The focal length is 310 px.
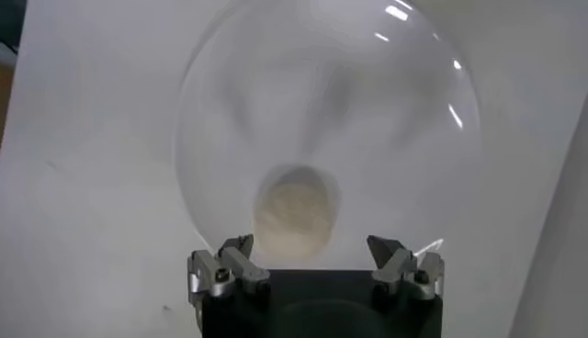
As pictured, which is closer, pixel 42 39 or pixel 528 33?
pixel 42 39

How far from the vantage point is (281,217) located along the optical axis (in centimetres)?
30.8

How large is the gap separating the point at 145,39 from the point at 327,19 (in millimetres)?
179

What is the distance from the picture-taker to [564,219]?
37.1cm

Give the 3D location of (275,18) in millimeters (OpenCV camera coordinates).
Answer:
(-21, -147, 290)

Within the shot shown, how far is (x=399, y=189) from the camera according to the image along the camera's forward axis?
34.0 cm

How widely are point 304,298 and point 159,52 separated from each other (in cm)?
27.3

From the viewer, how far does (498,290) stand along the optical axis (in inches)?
14.85

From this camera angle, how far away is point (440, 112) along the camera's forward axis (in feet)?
1.08

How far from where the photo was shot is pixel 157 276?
31.9cm

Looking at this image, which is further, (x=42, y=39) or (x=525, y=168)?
(x=525, y=168)

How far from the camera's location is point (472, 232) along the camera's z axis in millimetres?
363

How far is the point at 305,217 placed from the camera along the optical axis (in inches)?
12.36

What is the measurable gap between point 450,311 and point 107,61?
18.59 inches

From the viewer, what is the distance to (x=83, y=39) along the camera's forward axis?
288 mm

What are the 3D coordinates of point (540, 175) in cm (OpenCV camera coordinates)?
(29.6, 0.4, 36.7)

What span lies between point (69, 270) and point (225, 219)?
16.7 cm

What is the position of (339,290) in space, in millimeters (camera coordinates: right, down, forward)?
(21, 58, 150)

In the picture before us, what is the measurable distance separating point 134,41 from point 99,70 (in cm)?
4.3

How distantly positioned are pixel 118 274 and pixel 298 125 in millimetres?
242
